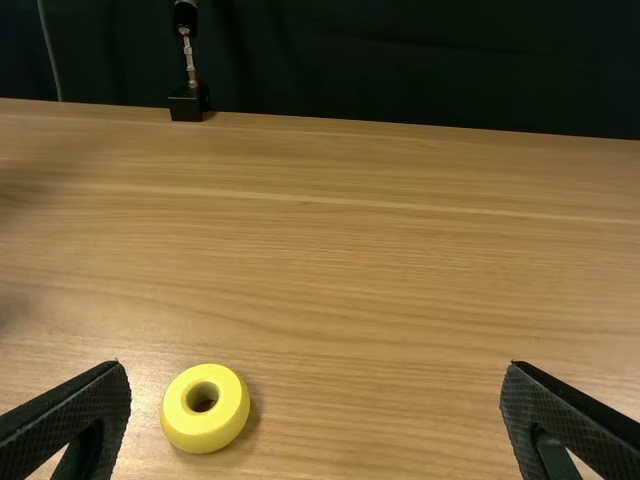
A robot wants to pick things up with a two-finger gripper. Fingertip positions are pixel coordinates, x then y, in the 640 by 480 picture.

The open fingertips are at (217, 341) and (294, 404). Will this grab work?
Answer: No

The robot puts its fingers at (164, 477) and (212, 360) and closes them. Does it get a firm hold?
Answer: Yes

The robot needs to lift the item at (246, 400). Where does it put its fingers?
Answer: [[144, 439], [266, 391]]

